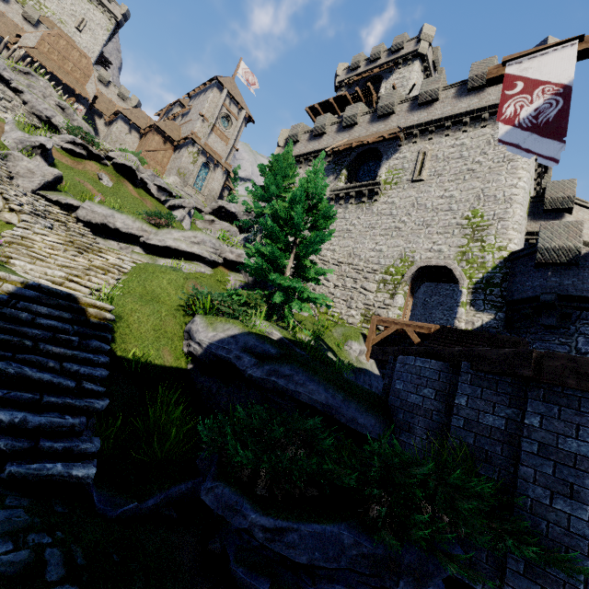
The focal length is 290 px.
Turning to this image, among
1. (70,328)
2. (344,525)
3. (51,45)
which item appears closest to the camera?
(344,525)

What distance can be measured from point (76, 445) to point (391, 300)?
1582 centimetres

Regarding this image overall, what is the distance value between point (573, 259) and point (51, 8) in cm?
7050

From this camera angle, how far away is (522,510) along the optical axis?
4047 millimetres

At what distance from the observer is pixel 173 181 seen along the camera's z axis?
111 feet

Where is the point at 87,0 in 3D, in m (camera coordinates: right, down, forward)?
(-33.02, -46.99, 47.06)

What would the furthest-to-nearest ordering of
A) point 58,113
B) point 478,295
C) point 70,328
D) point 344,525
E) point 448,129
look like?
1. point 58,113
2. point 448,129
3. point 478,295
4. point 70,328
5. point 344,525

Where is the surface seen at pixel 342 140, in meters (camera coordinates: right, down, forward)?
(3.93, -12.55, 23.97)

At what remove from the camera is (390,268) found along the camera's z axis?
709 inches

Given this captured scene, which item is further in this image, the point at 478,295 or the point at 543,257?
the point at 478,295

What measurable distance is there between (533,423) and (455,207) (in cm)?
1557

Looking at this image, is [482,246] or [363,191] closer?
[482,246]

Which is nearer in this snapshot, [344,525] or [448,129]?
[344,525]

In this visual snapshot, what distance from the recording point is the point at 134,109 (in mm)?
36562

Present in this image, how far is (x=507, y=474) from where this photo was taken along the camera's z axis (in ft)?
14.6

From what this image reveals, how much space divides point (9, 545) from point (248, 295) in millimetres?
8301

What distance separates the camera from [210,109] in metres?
37.1

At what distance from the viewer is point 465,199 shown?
55.1ft

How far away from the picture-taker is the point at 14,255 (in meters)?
8.70

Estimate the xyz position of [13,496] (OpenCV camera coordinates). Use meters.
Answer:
(-3.03, 2.18, 3.17)

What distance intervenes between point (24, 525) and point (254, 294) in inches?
346

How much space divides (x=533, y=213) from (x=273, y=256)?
1768 centimetres

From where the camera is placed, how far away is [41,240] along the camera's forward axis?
10.2m
